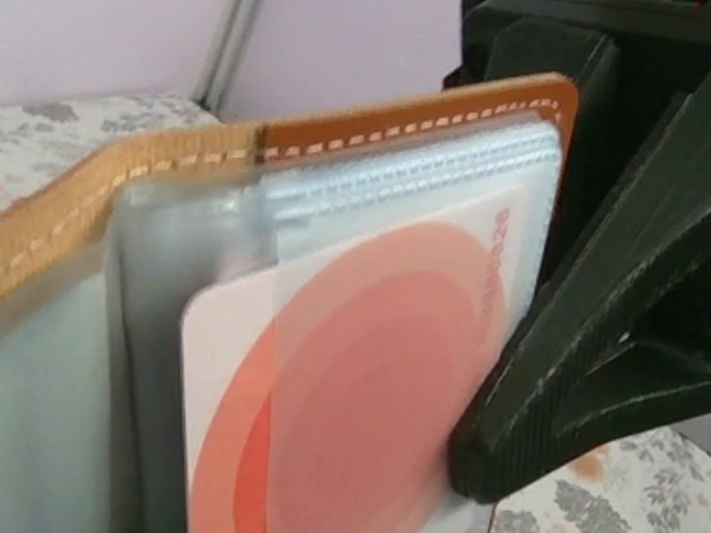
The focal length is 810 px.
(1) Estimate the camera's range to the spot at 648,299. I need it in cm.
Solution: Roughly 12.5 cm
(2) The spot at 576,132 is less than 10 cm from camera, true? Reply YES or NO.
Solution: NO
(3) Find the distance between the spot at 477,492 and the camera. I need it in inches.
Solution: Roughly 4.6 in
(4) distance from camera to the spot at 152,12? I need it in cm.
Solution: Roughly 84.7 cm
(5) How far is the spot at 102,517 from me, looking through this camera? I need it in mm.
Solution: Roughly 79 mm
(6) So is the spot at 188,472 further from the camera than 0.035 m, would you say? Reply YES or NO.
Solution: YES
